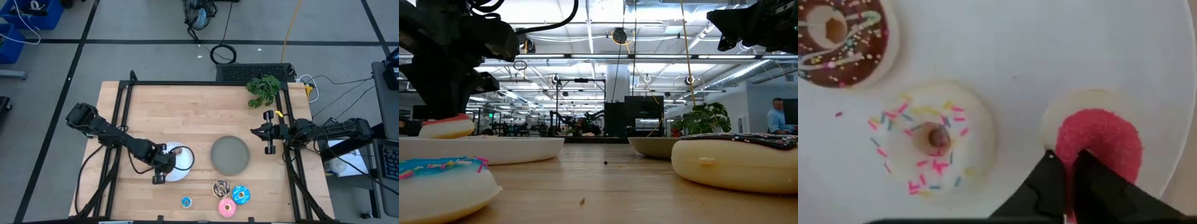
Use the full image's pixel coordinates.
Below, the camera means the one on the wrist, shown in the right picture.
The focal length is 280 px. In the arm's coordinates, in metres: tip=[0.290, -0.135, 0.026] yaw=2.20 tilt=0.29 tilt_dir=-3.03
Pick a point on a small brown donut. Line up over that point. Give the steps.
Small brown donut: pixel (825, 25)
Where the gripper would land: (1051, 142)
Gap right in the picture: about -0.092 m
Gap up in the picture: about 0.051 m
Picture right, in the arm's axes = (cos(yaw), sin(yaw)) = (cos(2.20), sin(2.20)) = (-0.589, 0.808)
Picture up, in the arm's axes = (-sin(yaw), cos(yaw)) = (-0.808, -0.589)
Move = gap right * picture right + gap up * picture up = -0.092 * (-0.589, 0.808) + 0.051 * (-0.808, -0.589) = (0.013, -0.104) m
Target = tip + move = (0.290, -0.135) + (0.013, -0.104) = (0.303, -0.239) m
Distance to move = sqrt(0.013^2 + (-0.104)^2) = 0.105 m
Lined up to begin with (within 0.02 m)? 0.105 >= 0.02, so no
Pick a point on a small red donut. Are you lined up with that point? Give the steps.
Small red donut: pixel (1098, 141)
Where the gripper would land: (1051, 142)
Gap right in the picture: about 0.010 m
Gap up in the picture: about 0.007 m
Picture right, in the arm's axes = (cos(yaw), sin(yaw)) = (cos(2.20), sin(2.20)) = (-0.589, 0.808)
Picture up, in the arm's axes = (-sin(yaw), cos(yaw)) = (-0.808, -0.589)
Move = gap right * picture right + gap up * picture up = 0.010 * (-0.589, 0.808) + 0.007 * (-0.808, -0.589) = (-0.012, 0.004) m
Target = tip + move = (0.290, -0.135) + (-0.012, 0.004) = (0.278, -0.131) m
Distance to move = sqrt((-0.012)^2 + 0.004^2) = 0.013 m
Lined up (within 0.02 m)? 0.013 < 0.02, so yes
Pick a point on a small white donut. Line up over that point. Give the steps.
Small white donut: pixel (935, 136)
Where the gripper would land: (1051, 142)
Gap right in the picture: about -0.052 m
Gap up in the picture: about 0.005 m
Picture right, in the arm's axes = (cos(yaw), sin(yaw)) = (cos(2.20), sin(2.20)) = (-0.589, 0.808)
Picture up, in the arm's axes = (-sin(yaw), cos(yaw)) = (-0.808, -0.589)
Move = gap right * picture right + gap up * picture up = -0.052 * (-0.589, 0.808) + 0.005 * (-0.808, -0.589) = (0.027, -0.045) m
Target = tip + move = (0.290, -0.135) + (0.027, -0.045) = (0.317, -0.180) m
Distance to move = sqrt(0.027^2 + (-0.045)^2) = 0.052 m
Lined up to begin with (within 0.02 m)? 0.052 >= 0.02, so no
